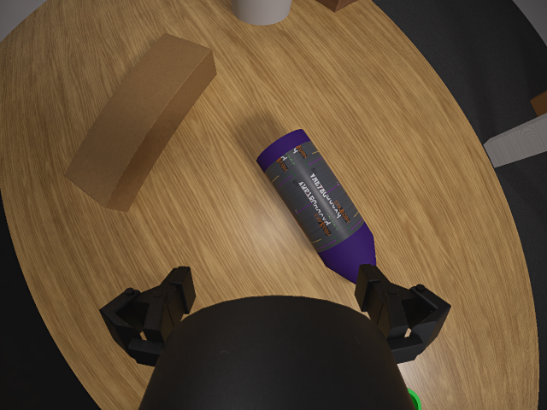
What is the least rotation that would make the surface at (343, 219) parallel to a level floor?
5 degrees

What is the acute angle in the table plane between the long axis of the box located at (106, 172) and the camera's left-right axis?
61 degrees

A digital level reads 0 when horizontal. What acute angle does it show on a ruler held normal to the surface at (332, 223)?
74 degrees

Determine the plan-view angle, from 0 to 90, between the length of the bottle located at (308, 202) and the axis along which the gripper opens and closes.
57 degrees

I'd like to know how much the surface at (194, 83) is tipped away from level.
90 degrees

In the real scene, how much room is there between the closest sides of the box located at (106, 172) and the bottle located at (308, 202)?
10.7 cm

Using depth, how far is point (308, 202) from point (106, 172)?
20.2 cm

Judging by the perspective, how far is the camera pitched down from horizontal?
82 degrees

